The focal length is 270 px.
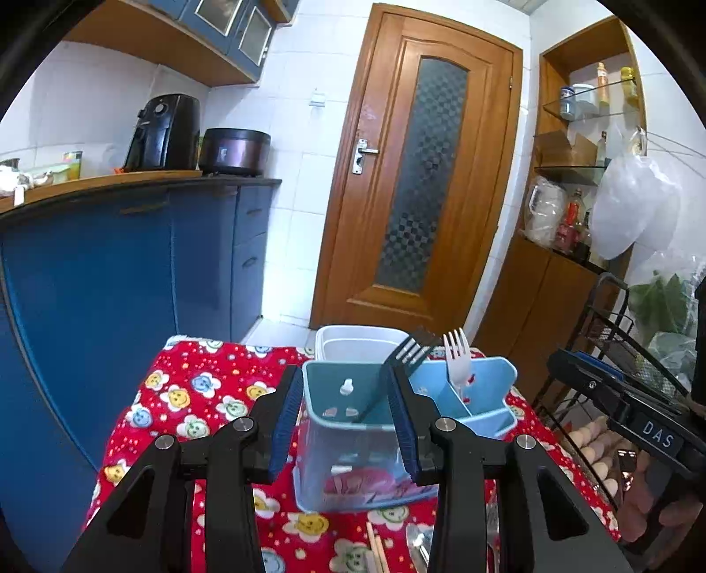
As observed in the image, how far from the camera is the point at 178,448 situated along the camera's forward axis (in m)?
0.062

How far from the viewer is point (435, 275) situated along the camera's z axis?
1.374 metres

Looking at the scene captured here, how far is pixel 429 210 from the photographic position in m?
1.249

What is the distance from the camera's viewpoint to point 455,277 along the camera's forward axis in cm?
136.3

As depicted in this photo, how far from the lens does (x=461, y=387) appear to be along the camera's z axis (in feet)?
0.734

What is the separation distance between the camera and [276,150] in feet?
3.836

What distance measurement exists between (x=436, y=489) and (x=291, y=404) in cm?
20.9

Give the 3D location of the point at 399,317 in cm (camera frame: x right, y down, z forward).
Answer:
(28.0, 8.3, 147.7)

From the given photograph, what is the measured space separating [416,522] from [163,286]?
0.713 metres

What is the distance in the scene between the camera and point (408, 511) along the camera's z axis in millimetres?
190

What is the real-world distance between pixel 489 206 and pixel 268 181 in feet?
3.536

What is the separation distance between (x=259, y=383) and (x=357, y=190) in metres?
1.117

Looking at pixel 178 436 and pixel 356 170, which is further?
pixel 356 170

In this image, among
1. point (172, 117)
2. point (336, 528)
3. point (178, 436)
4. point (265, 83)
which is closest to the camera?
point (336, 528)

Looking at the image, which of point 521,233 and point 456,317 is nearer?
point 521,233

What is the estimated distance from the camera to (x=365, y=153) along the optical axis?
1.152 metres

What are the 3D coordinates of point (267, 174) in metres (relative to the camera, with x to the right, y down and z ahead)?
(-0.402, -0.641, 1.222)

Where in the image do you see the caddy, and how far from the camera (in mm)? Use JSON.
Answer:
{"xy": [353, 459], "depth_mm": 151}
